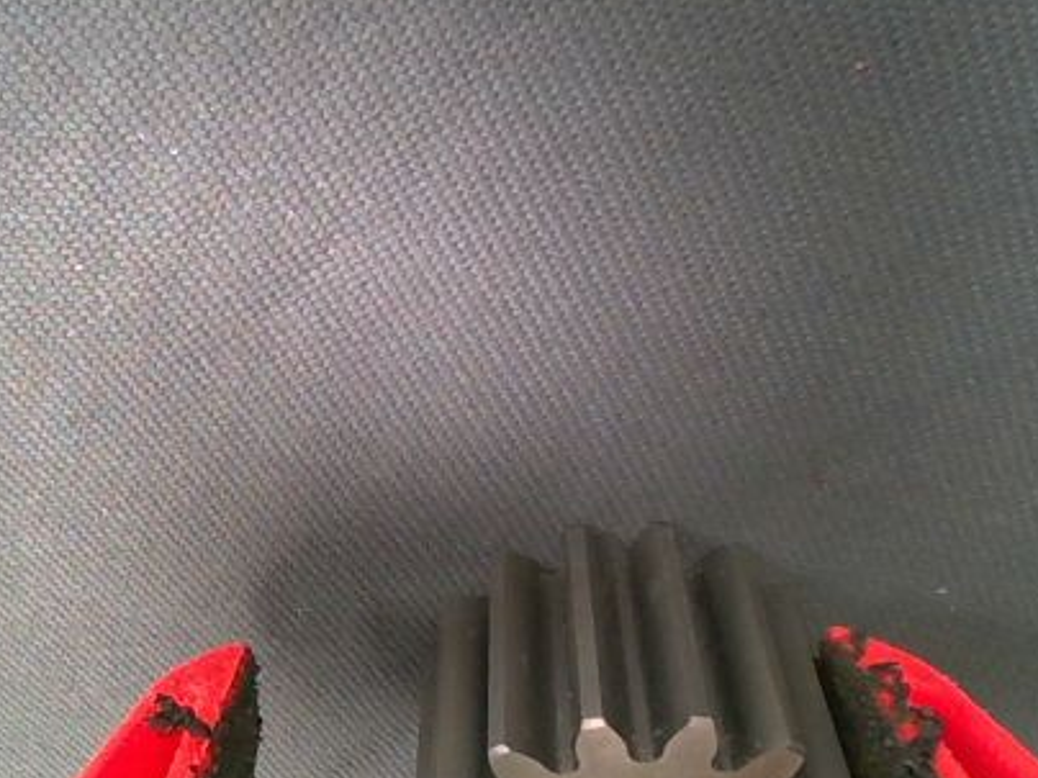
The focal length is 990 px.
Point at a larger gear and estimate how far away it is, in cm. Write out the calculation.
Location: (633, 766)
Edges: (422, 751), (838, 751)
Size in pixels = 838 − 422 = 416 px
Actual size ≈ 3.5 cm
Depth = focal length × actual size ÷ size in pixels = 990 × 3.5 ÷ 416 = 8.3 cm
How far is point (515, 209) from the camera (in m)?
0.083
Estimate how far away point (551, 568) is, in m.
0.101
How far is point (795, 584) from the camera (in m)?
0.103
